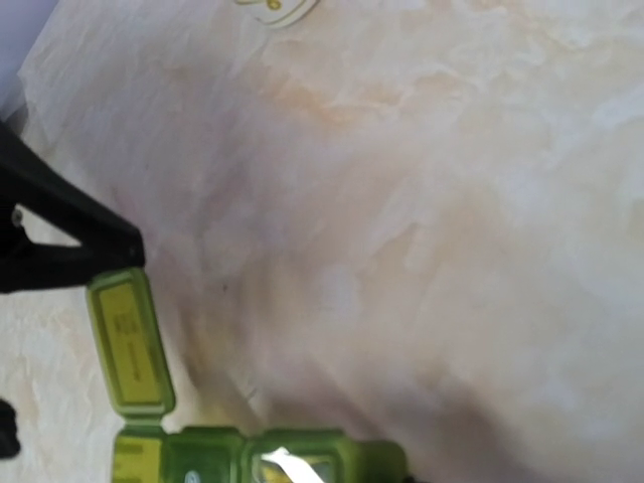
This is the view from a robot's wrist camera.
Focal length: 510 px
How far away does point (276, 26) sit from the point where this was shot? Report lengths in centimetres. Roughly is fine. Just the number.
19
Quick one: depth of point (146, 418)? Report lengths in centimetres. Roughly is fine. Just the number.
13
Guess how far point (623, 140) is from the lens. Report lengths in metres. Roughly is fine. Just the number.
0.10
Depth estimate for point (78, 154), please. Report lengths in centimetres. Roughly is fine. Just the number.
29
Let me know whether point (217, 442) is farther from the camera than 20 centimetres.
no
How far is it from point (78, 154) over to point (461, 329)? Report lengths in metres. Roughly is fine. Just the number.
0.26
